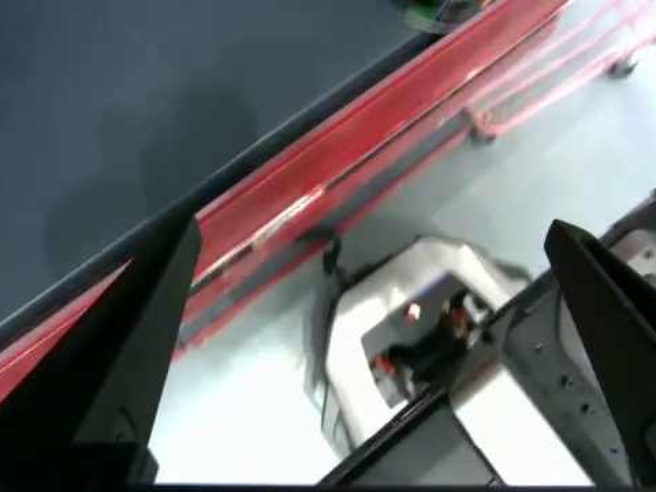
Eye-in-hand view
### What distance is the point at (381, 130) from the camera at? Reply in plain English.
The point at (381, 130) is at a depth of 25.1 centimetres.

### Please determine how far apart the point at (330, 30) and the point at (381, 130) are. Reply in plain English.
Going straight from the point at (330, 30) to the point at (381, 130) covers 5.8 centimetres.

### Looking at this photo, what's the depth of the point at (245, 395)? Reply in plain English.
Relative to the camera, the point at (245, 395) sits at a depth of 109.8 centimetres.

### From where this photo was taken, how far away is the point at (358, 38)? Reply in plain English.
The range from the camera to the point at (358, 38) is 22.9 centimetres.

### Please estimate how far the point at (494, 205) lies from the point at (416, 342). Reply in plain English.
From the point at (494, 205) to the point at (416, 342) it is 50.2 centimetres.

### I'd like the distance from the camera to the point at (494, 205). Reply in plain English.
The camera sees the point at (494, 205) at a depth of 127.8 centimetres.

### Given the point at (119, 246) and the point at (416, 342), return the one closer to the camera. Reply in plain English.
Looking at the point at (119, 246) and the point at (416, 342), the camera sits closer to the point at (119, 246).

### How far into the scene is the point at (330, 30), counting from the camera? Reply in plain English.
The point at (330, 30) has a depth from the camera of 22.8 centimetres.

